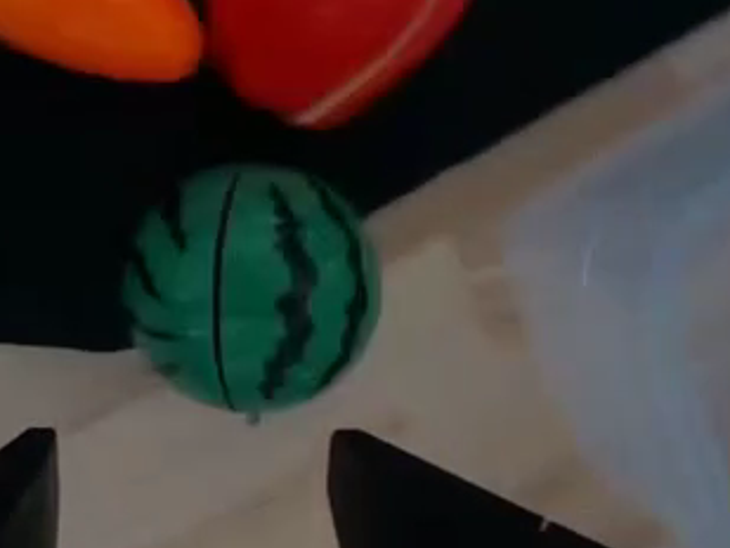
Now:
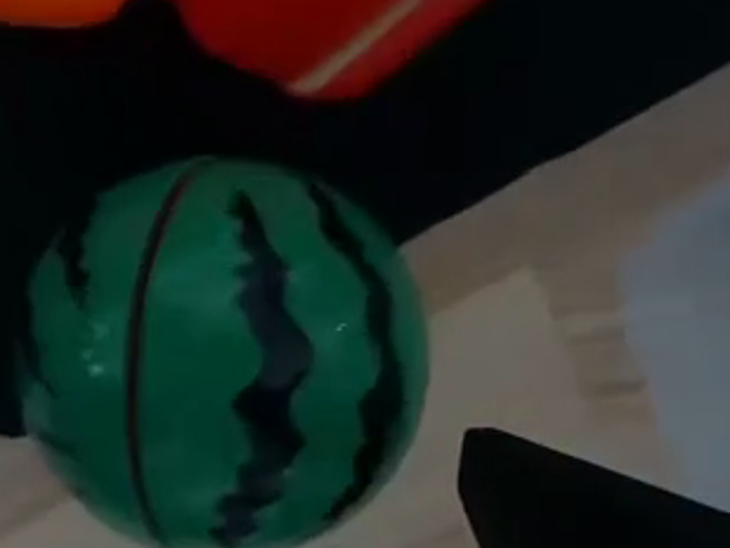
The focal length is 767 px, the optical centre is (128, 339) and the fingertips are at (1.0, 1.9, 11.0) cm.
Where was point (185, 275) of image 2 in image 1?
[244, 230]
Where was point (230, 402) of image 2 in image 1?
[272, 303]
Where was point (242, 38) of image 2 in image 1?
[265, 91]
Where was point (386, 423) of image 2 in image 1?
[359, 318]
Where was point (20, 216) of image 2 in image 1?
[120, 202]
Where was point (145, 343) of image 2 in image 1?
[225, 274]
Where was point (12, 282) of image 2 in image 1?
[114, 245]
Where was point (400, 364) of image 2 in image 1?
[366, 286]
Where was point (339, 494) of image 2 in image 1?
[333, 360]
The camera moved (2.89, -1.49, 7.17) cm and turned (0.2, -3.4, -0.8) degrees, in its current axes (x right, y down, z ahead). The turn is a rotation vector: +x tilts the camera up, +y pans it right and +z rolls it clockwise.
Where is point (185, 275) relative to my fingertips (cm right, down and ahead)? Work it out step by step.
Match in image 1: (244, 230)
Lens distortion: small
With the camera's turn undone = (244, 230) rotated by (-0.2, 3.4, 0.8) degrees = (292, 234)
Parallax in x = 292 - 185 = 107 px
Pixels from centre = 292 - 128 = 164 px
Depth = (focal length * move right - pixels from centre * move ahead) / parallax = (767 * 2.89 - 164 * 7.17) / 107 = (2216.63 - 1175.88) / 107 = 1040.75 / 107 = 9.7 cm
Right of the camera = (x - centre x) * depth / focal length = (185 - 128) * 9.7 / 767 = 0.7 cm
Down from the camera = (y - centre y) * depth / focal length = (275 - 339) * 9.7 / 767 = -0.8 cm
Offset = (right, down, depth) - fingertips = (0.7, -0.8, 9.7) - (1.0, 1.9, 11.0) = (-0.3, -2.7, -1.3) cm
Is that point where the fingertips would close? no
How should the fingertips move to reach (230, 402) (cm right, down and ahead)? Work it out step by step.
Match in image 1: (272, 303)
Lens distortion: small
With the camera's turn undone = (272, 303) rotated by (-0.2, 3.4, 0.8) degrees = (320, 308)
Parallax in y = 308 - 402 = -94 px
Pixels from centre = 308 - 339 = -31 px
Depth = (focal length * move down - pixels from centre * move ahead) / parallax = (767 * (-1.49) - (-31) * 7.17) / (-94) = (-1142.83 - (-222.27)) / (-94) = -920.56 / (-94) = 9.8 cm
Right of the camera = (x - centre x) * depth / focal length = (230 - 128) * 9.8 / 767 = 1.3 cm
Down from the camera = (y - centre y) * depth / focal length = (402 - 339) * 9.8 / 767 = 0.8 cm
Offset = (right, down, depth) - fingertips = (1.3, 0.8, 9.8) - (1.0, 1.9, 11.0) = (0.3, -1.1, -1.2) cm
Is that point where the fingertips would close? maybe
